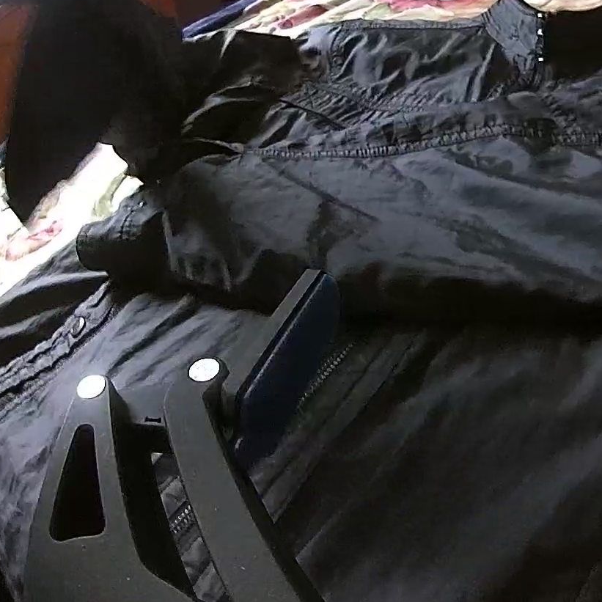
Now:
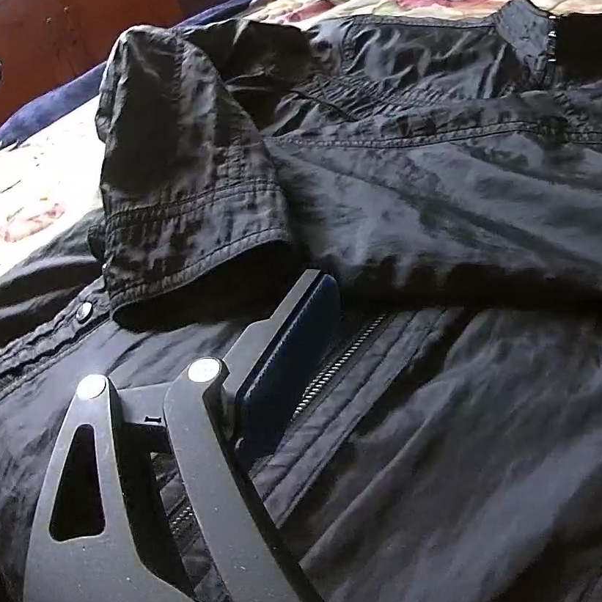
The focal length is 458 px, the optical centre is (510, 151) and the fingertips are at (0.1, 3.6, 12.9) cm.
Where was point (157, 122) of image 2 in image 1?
[148, 136]
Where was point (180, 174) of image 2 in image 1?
[170, 189]
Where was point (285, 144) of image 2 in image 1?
[272, 157]
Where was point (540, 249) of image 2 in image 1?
[523, 260]
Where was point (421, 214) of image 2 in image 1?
[405, 225]
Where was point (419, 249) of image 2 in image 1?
[401, 262]
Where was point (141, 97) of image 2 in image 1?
[133, 112]
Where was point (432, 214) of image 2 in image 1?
[416, 224]
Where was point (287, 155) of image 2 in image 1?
[273, 168]
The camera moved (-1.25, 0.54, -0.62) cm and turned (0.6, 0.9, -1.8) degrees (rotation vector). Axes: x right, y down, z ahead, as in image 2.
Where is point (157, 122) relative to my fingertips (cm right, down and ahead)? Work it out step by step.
Same point in image 1: (148, 136)
Lens distortion: too large to triangulate
Depth ~ 20.1 cm
Right of the camera ~ -20.0 cm
Down from the camera ~ -1.7 cm
Offset = (right, down, depth) - fingertips = (-20.0, -1.7, 20.1) - (0.1, 3.6, 12.9) = (-20.1, -5.3, 7.2) cm
Is that point where the fingertips would close? no
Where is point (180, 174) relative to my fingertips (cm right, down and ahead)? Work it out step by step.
Same point in image 1: (170, 189)
Lens distortion: too large to triangulate
Depth ~ 19.2 cm
Right of the camera ~ -17.2 cm
Down from the camera ~ 1.2 cm
Offset = (right, down, depth) - fingertips = (-17.2, 1.2, 19.2) - (0.1, 3.6, 12.9) = (-17.3, -2.4, 6.3) cm
Is that point where the fingertips would close? no
